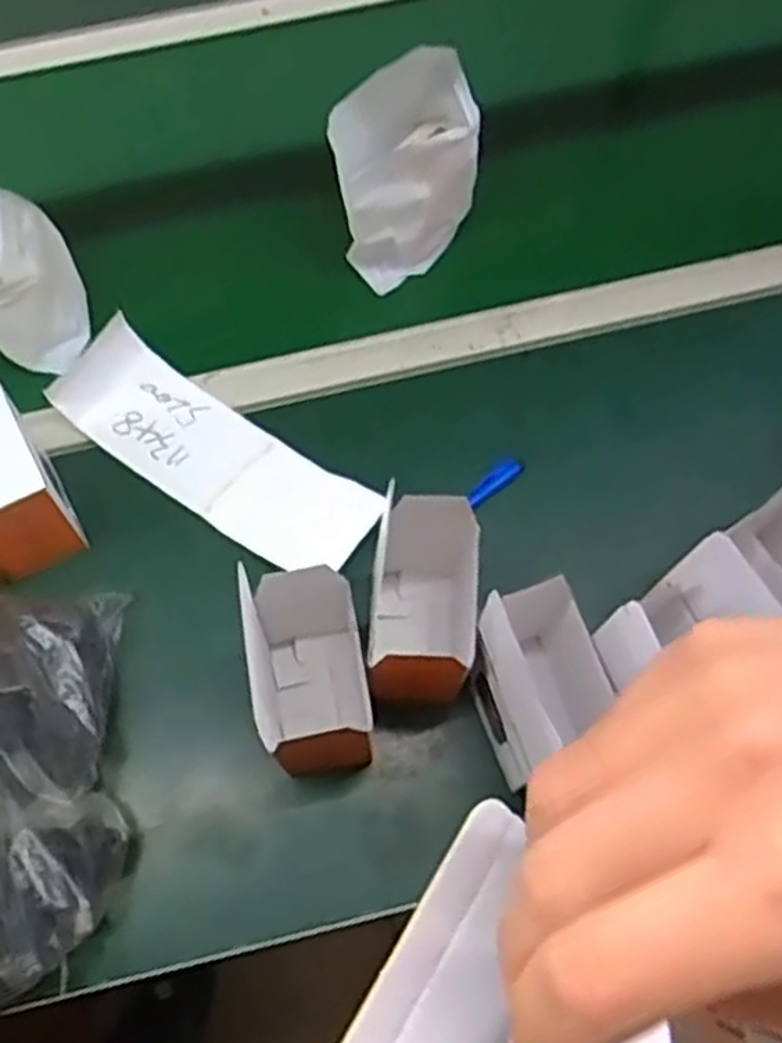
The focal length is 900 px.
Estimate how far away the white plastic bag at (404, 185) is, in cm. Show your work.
Edge pixels: (393, 61), (428, 271)
Physical size ~ 17.6 cm
Size in the image = sqrt((428 - 393)**2 + (271 - 61)**2) = 213 px
Distance = focal length * physical size / size in the image = 900 * 17.6 / 213 = 74.4 cm
